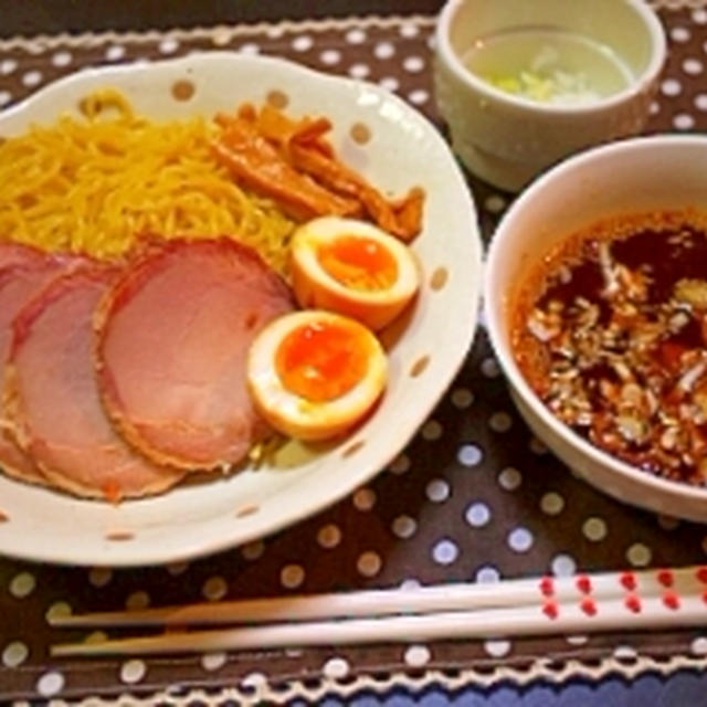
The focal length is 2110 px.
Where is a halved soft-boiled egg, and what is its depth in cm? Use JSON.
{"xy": [315, 373], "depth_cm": 70.5}
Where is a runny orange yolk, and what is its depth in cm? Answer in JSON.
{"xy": [322, 360], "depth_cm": 70.9}
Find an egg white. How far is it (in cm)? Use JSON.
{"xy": [299, 407], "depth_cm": 69.6}
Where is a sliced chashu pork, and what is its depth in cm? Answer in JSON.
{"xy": [72, 396], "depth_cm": 70.6}
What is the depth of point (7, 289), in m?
0.729
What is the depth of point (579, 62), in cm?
82.1
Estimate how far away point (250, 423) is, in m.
0.705
